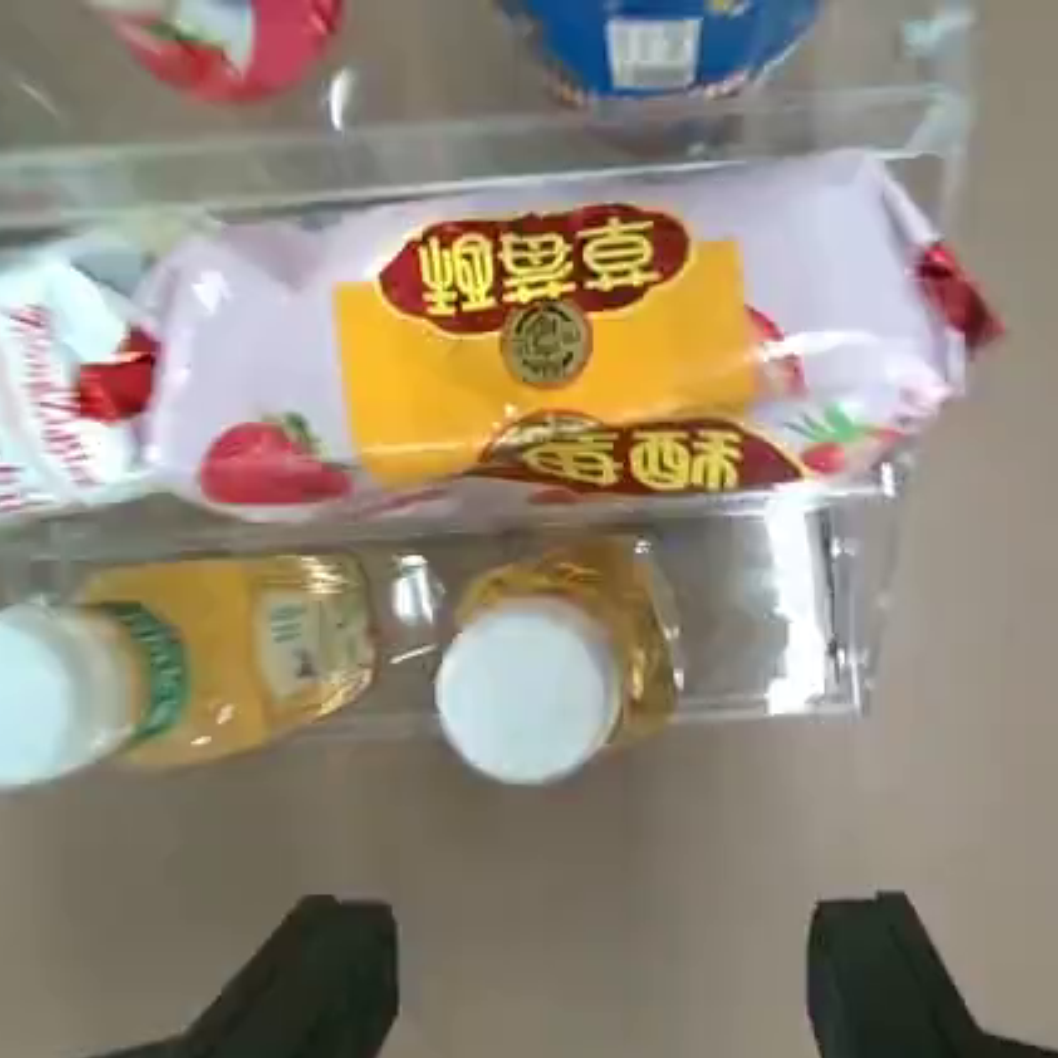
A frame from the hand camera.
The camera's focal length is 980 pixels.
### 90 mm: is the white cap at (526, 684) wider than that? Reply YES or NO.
NO

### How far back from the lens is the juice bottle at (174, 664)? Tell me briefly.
253 mm from the camera.

